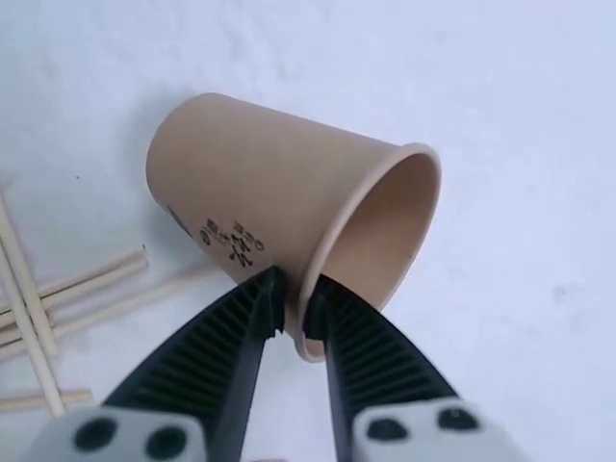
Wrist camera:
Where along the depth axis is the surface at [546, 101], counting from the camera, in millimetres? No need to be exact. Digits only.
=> 185
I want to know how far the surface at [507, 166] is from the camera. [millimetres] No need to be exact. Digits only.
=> 189
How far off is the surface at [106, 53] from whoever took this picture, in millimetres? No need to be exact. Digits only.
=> 176
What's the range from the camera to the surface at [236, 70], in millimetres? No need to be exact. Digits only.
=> 178
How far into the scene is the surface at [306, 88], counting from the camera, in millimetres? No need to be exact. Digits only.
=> 180
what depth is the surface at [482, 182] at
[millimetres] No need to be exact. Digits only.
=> 189
